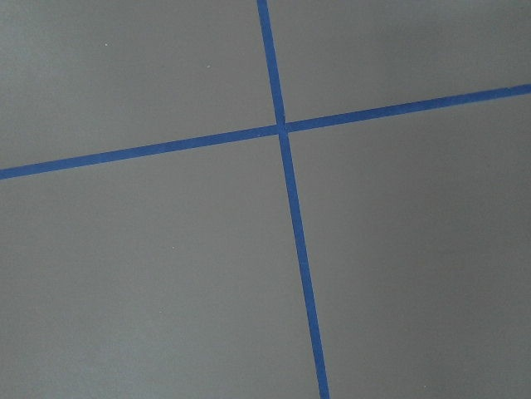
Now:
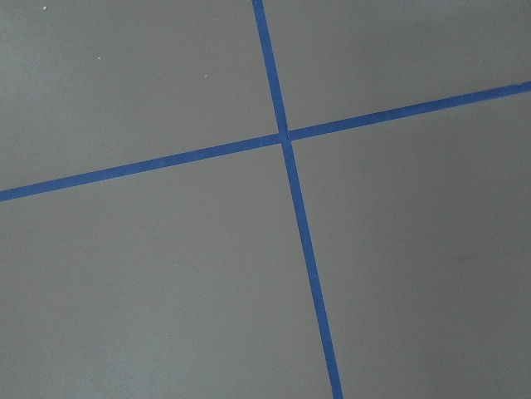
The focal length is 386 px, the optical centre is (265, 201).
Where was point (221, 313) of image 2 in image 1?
[213, 296]
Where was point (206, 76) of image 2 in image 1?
[208, 66]
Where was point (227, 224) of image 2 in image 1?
[223, 210]
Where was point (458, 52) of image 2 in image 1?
[453, 54]
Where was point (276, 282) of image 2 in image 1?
[268, 268]
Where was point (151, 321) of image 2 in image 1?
[146, 300]
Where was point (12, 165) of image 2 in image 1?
[18, 144]
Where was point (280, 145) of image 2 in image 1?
[277, 136]
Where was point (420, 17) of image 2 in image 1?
[417, 19]
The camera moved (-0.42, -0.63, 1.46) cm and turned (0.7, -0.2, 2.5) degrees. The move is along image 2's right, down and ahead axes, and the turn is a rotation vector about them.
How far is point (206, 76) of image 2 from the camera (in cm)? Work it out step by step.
Match in image 1: (208, 66)
Lens distortion: small
Corrected for the turn = (208, 66) rotated by (-0.7, 0.2, -2.5) degrees = (204, 74)
Disparity in x = 204 - 206 = -2 px, too small to triangulate
Estimated depth ≈ 37.1 cm
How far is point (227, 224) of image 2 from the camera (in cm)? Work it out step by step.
Match in image 1: (223, 210)
Lens distortion: small
Corrected for the turn = (223, 210) rotated by (-0.7, 0.2, -2.5) degrees = (225, 217)
Disparity in y = 217 - 224 = -7 px, too small to triangulate
Estimated depth ≈ 37.7 cm
